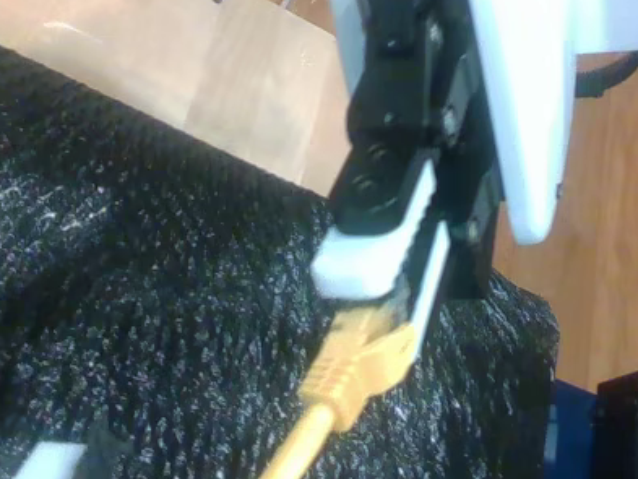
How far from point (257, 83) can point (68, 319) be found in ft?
0.945

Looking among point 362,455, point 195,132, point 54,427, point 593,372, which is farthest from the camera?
point 593,372

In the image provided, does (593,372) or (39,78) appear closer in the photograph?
(39,78)

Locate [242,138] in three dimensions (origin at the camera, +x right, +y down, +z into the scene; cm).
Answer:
(-5.3, -7.0, 69.7)

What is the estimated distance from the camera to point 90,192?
509mm

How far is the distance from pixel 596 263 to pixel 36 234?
1.774 m

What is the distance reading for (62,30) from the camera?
67.0 centimetres

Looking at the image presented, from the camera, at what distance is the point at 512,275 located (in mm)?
1973

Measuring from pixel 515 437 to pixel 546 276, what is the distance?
1460 millimetres

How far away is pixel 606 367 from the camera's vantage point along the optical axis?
2.021 meters

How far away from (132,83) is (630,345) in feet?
5.383

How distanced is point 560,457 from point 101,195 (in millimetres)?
365

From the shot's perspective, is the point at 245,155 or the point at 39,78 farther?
the point at 245,155

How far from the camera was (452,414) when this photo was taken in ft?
1.898

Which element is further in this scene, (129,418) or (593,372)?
(593,372)

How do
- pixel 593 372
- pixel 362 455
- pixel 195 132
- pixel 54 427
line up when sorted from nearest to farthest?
pixel 54 427 → pixel 362 455 → pixel 195 132 → pixel 593 372

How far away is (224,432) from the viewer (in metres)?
0.508

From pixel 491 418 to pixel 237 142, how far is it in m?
0.258

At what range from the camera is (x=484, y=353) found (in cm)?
60.4

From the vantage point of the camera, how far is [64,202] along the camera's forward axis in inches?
19.73

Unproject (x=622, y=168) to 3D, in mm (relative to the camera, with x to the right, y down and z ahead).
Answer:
(705, -166, 2254)

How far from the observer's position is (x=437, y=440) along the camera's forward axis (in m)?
0.568

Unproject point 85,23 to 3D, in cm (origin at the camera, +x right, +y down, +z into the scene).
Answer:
(-15.6, -14.5, 68.0)
